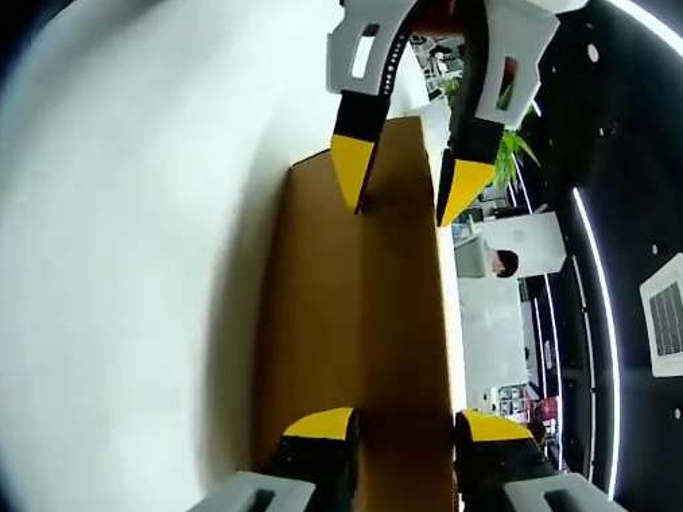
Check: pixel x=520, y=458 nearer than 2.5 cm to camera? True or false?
false
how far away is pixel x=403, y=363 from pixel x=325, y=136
My estimate is 24.4 cm.
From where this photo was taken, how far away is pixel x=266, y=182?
Looks like 19.7 cm.
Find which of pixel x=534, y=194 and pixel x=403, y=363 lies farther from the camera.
Pixel x=534, y=194.
